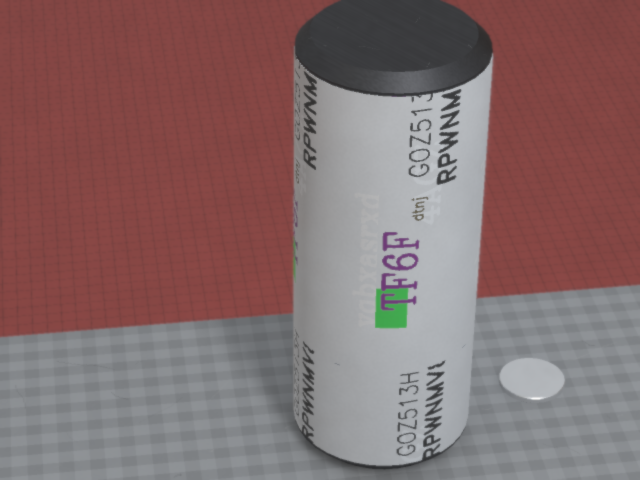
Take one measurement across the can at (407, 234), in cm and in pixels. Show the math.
Actual span ≈ 5.2 cm
Edges: (294, 234), (480, 234)
Span in the image = 480 − 294 = 186 px
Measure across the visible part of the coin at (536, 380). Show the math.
Actual span ≈ 2.0 cm
Edges: (499, 380), (564, 380)
Span in the image = 564 − 499 = 65 px
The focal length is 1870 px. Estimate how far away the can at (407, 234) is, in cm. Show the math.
Distance from the camera = focal length × actual span / span in the image = 1870 × 5.2 / 186 = 52.3 cm
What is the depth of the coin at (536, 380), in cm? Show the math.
Distance from the camera = focal length × actual span / span in the image = 1870 × 2.0 / 65 = 57.5 cm
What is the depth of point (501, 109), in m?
2.013
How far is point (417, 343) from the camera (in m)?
0.523
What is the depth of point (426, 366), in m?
0.530
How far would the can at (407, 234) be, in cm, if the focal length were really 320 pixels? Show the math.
Distance from the camera = focal length × actual span / span in the image = 320 × 5.2 / 186 = 8.9 cm
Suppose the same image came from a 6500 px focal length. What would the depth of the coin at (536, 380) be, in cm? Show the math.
Distance from the camera = focal length × actual span / span in the image = 6500 × 2.0 / 65 = 200.0 cm
